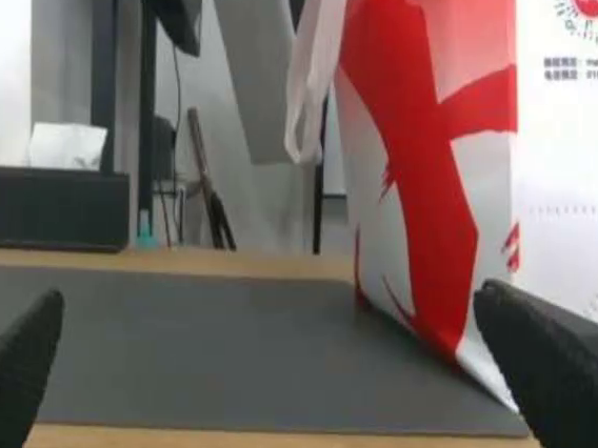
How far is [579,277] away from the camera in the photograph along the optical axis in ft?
1.083

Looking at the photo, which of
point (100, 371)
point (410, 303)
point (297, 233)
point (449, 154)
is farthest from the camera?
point (297, 233)

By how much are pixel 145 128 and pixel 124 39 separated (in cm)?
24.1

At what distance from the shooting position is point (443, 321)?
0.366 meters

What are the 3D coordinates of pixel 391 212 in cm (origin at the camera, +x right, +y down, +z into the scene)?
(6.8, -0.5, 39.9)

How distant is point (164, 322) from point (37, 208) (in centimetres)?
44.2

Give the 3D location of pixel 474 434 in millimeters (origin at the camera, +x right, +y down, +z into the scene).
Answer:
(93, 86, 287)

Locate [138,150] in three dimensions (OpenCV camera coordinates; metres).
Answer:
(-0.471, -0.158, 1.454)

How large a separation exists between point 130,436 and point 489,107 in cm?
26.0

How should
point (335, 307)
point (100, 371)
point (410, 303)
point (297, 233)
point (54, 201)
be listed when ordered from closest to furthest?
point (100, 371)
point (410, 303)
point (335, 307)
point (54, 201)
point (297, 233)

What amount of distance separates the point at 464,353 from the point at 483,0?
0.558 ft

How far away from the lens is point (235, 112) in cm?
326.6

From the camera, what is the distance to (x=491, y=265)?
0.336 meters

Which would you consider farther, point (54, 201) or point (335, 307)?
point (54, 201)

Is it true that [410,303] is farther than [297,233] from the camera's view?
No

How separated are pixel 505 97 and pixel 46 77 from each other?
2.818 feet

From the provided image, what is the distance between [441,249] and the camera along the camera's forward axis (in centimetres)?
36.2

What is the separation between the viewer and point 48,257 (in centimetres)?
69.9

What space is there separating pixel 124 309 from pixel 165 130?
167.8 centimetres

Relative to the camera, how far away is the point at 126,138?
4.324ft

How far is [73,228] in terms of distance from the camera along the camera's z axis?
2.525ft

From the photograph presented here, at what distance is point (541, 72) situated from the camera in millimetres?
335

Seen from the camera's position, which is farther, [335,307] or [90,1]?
[90,1]
